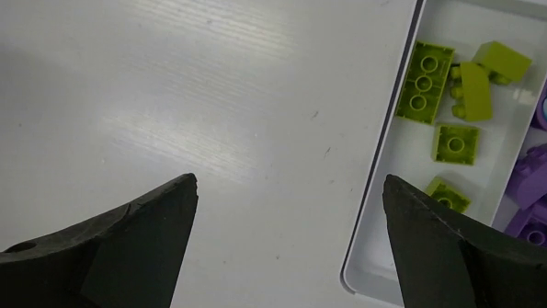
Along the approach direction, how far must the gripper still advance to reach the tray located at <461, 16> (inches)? 7.4 inches in the pointing direction.
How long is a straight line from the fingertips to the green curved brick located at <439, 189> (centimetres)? Roughly 20.3 centimetres.
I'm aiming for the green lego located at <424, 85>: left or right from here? Should be right.
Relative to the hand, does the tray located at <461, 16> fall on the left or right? right
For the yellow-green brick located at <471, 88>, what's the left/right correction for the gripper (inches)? My estimate is 5.3 inches to the right.
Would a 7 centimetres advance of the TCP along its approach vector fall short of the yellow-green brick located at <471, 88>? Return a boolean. True
